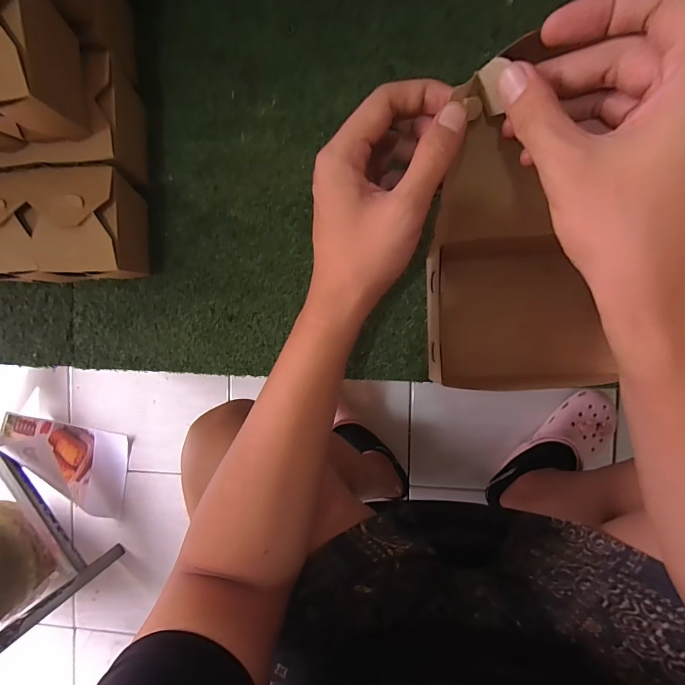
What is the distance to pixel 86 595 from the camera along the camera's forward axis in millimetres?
889

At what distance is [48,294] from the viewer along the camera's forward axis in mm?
452

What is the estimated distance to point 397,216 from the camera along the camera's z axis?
9.18 inches

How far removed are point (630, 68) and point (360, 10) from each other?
1.099ft

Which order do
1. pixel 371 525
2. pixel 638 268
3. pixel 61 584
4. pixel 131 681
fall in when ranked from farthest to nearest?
1. pixel 61 584
2. pixel 371 525
3. pixel 131 681
4. pixel 638 268

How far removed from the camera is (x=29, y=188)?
0.365 metres

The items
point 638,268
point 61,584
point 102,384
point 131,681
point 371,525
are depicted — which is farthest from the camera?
point 102,384

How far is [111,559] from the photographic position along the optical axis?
2.717 ft

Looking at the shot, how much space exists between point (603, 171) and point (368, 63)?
0.347m

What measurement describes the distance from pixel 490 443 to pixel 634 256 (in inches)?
28.66

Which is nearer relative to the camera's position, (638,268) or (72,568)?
(638,268)

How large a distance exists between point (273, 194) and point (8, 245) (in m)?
0.269

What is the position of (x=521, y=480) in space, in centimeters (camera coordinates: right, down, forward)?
(31.3, 24.8, 69.9)

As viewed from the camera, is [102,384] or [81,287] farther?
[102,384]

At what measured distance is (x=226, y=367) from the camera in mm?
437

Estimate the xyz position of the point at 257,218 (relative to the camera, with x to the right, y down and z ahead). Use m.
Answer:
(-0.098, -0.136, 0.446)

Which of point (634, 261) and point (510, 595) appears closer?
point (634, 261)

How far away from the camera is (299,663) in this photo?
0.361m

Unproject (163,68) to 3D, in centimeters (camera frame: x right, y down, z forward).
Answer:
(-20.2, -30.2, 44.8)

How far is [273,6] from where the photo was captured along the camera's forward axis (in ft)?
1.479

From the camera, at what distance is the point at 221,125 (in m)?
0.451

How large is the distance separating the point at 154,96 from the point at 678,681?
77.8cm

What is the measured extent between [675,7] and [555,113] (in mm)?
50
